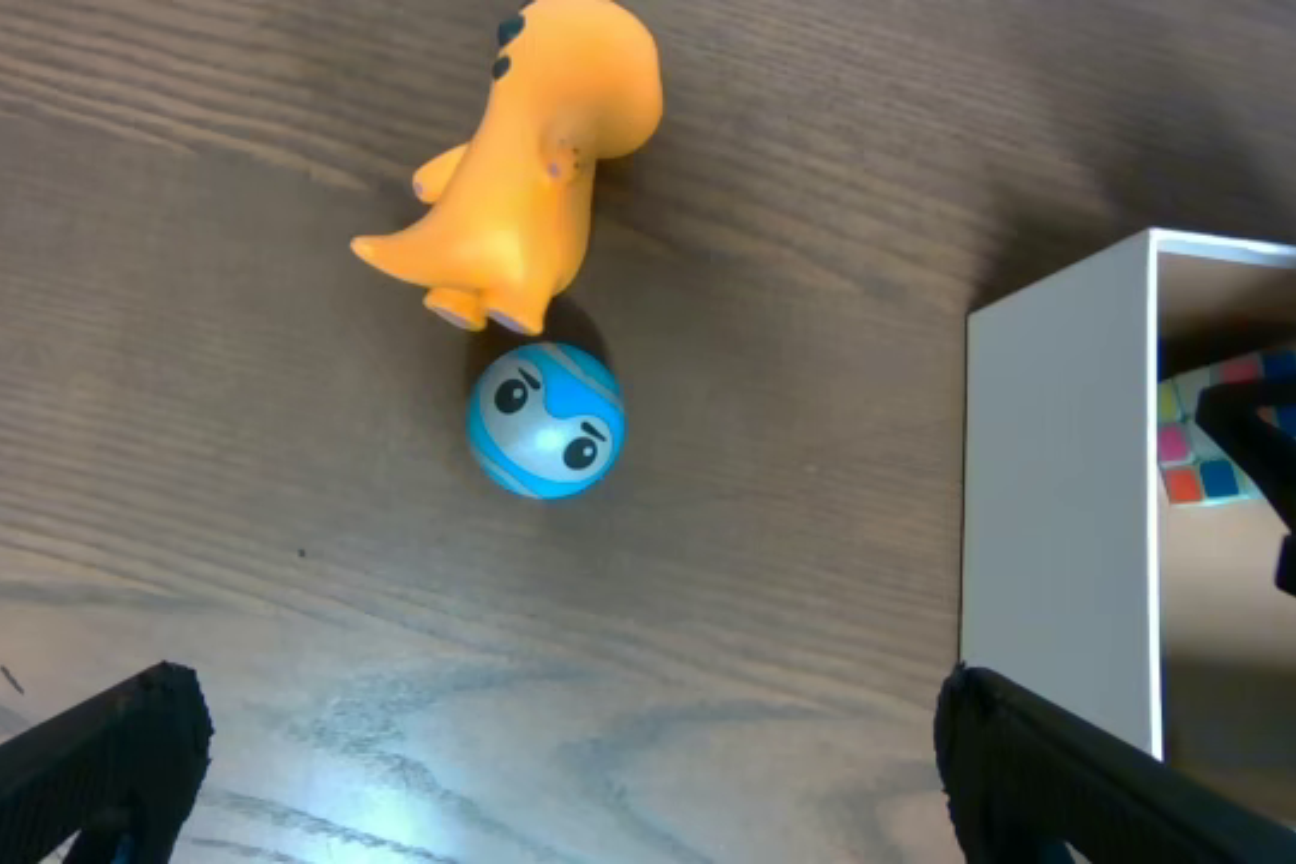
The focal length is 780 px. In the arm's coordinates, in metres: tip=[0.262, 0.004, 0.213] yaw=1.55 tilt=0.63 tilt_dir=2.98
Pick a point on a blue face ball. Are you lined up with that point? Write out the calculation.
Blue face ball: pixel (548, 416)
Spot straight below the gripper: (499, 609)
Gap right in the image ≈ 0.014 m
Gap up in the image ≈ 0.067 m
Image right, in the arm's axes = (cos(yaw), sin(yaw)) = (cos(1.55), sin(1.55)) = (0.021, 1.000)
Image up, in the arm's axes = (-sin(yaw), cos(yaw)) = (-1.000, 0.021)
Move = gap right × image right + gap up × image up = 0.014 × (0.021, 1.000) + 0.067 × (-1.000, 0.021) = (-0.067, 0.015) m
Target = tip + move = (0.262, 0.004) + (-0.067, 0.015) = (0.195, 0.019) m
Distance to move = √((-0.067)² + 0.015²) = 0.069 m
Lined up (within 0.02 m)? 0.069 ≥ 0.02, so no
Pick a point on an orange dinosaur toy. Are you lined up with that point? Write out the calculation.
Orange dinosaur toy: pixel (495, 248)
Spot straight below the gripper: (499, 609)
Gap right in the image ≈ -0.006 m
Gap up in the image ≈ 0.128 m
Image right, in the arm's axes = (cos(yaw), sin(yaw)) = (cos(1.55), sin(1.55)) = (0.021, 1.000)
Image up, in the arm's axes = (-sin(yaw), cos(yaw)) = (-1.000, 0.021)
Move = gap right × image right + gap up × image up = -0.006 × (0.021, 1.000) + 0.128 × (-1.000, 0.021) = (-0.128, -0.003) m
Target = tip + move = (0.262, 0.004) + (-0.128, -0.003) = (0.134, 0.001) m
Distance to move = √((-0.128)² + (-0.003)²) = 0.128 m
Lined up (within 0.02 m)? 0.128 ≥ 0.02, so no
